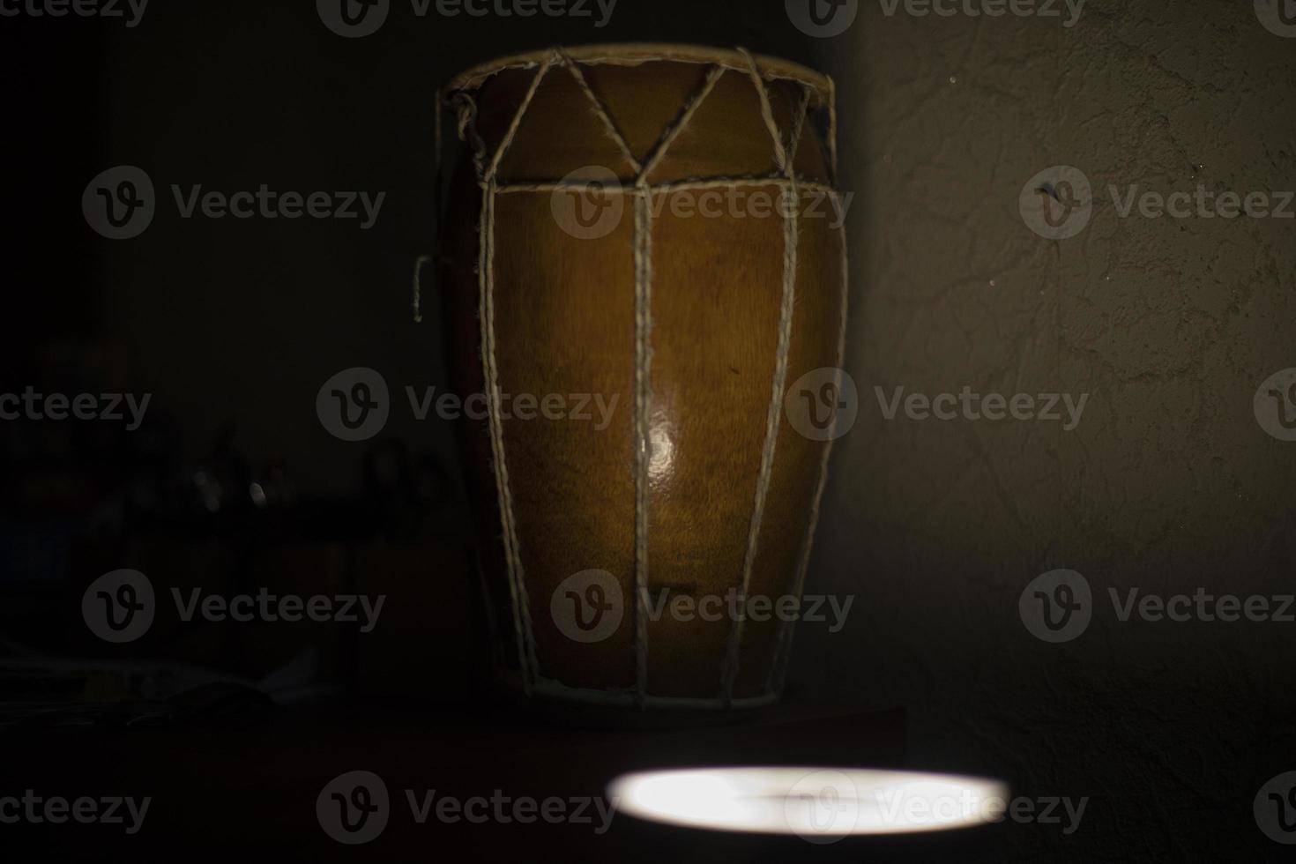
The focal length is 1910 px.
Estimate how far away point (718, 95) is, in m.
1.275
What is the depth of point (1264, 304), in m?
1.164
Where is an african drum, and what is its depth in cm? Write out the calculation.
Location: (647, 361)
Edge pixels: (642, 46), (647, 703)
Size in the image = sqrt((647 - 642)^2 + (703 - 46)^2) = 657 px
Physical size: about 43.6 cm
Distance = focal length * physical size / size in the image = 1910 * 43.6 / 657 = 126.8 cm
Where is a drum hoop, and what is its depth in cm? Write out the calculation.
Location: (647, 55)
Edge pixels: (455, 77), (826, 77)
Size in the image = 826 - 455 = 371 px
Physical size: about 24.7 cm
Distance = focal length * physical size / size in the image = 1910 * 24.7 / 371 = 127.2 cm
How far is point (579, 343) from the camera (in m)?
1.242
